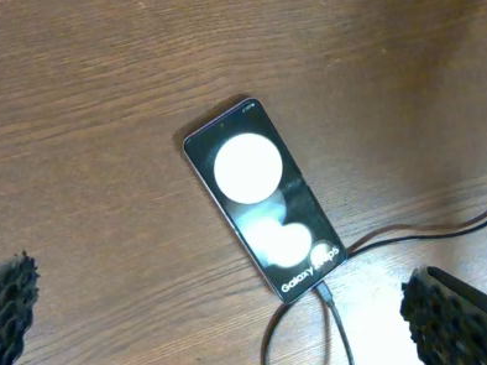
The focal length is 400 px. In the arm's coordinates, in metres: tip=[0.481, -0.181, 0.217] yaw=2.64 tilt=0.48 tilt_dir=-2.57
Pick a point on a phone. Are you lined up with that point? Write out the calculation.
Phone: pixel (241, 158)
Where the gripper would land: (158, 176)
Gap right in the image ≈ 0.063 m
Gap up in the image ≈ 0.013 m
Image right, in the arm's axes = (cos(yaw), sin(yaw)) = (cos(2.64), sin(2.64)) = (-0.877, 0.481)
Image up, in the arm's axes = (-sin(yaw), cos(yaw)) = (-0.481, -0.877)
Move = gap right × image right + gap up × image up = 0.063 × (-0.877, 0.481) + 0.013 × (-0.481, -0.877) = (-0.062, 0.019) m
Goal = tip + move = (0.481, -0.181) + (-0.062, 0.019) = (0.419, -0.162) m
Length of the move = √((-0.062)² + 0.019²) = 0.065 m
Lined up (within 0.02 m)? 0.065 ≥ 0.02, so no
